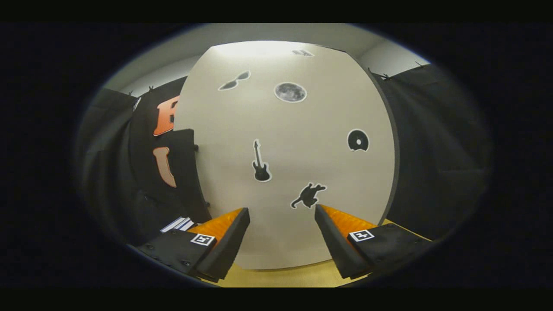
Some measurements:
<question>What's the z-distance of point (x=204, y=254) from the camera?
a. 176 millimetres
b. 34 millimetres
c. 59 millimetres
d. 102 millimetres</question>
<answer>c.</answer>
